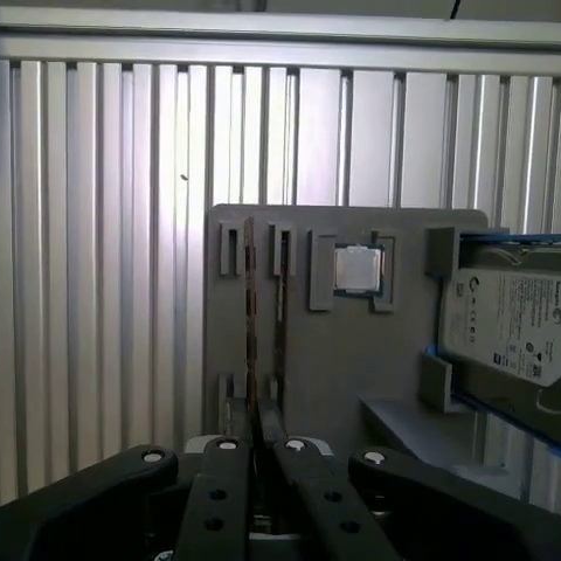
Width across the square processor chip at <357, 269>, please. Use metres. 0.032 metres.
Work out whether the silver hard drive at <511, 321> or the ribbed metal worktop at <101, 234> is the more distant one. The ribbed metal worktop.
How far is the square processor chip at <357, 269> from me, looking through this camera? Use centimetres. 33.0 centimetres.
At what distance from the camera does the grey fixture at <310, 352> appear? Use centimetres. 34.2 centimetres.
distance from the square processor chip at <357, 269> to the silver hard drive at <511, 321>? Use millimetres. 101 millimetres.
